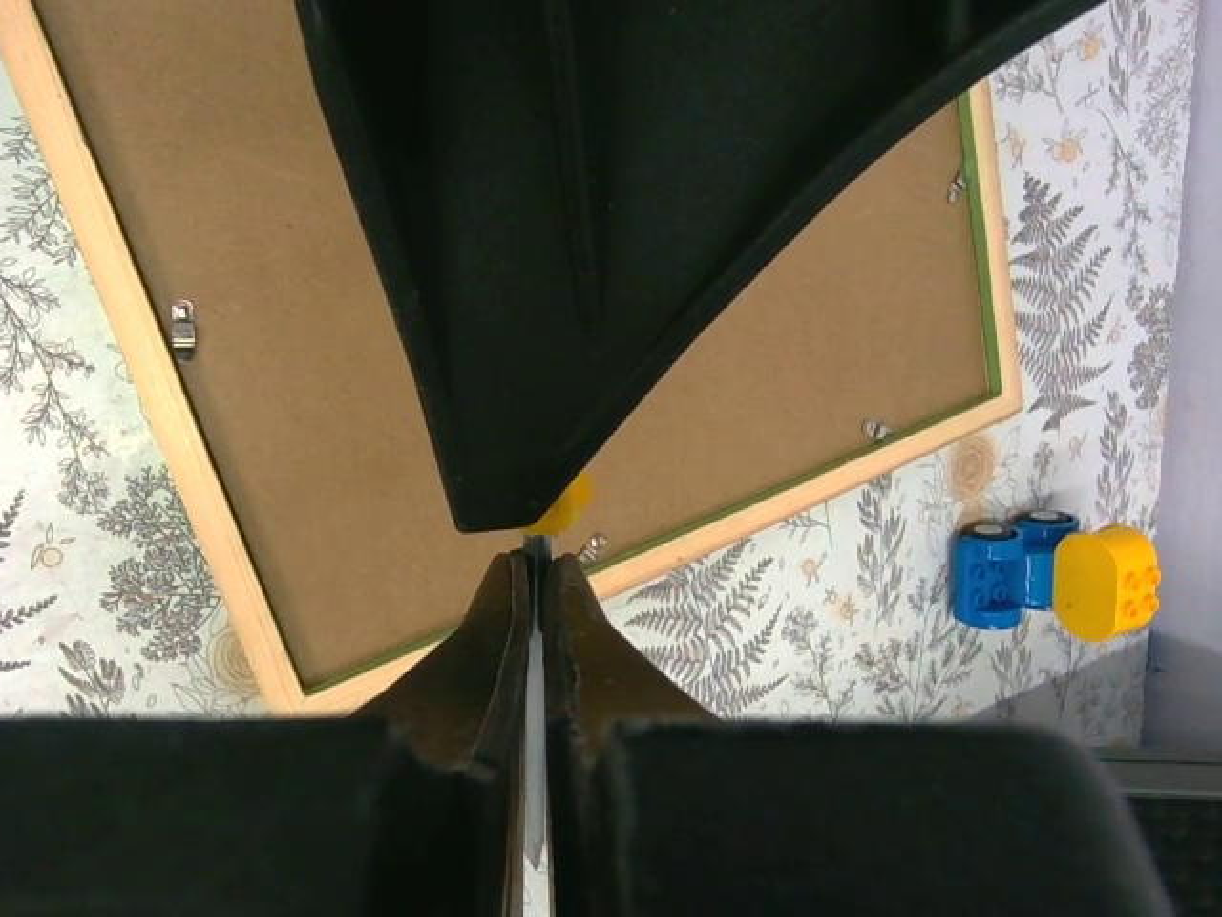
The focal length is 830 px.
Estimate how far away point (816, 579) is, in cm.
46.5
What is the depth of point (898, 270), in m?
0.435
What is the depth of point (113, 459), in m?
0.321
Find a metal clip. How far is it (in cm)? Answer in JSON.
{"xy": [182, 314], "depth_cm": 31.0}
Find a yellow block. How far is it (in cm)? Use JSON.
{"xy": [1104, 562], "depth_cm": 45.3}
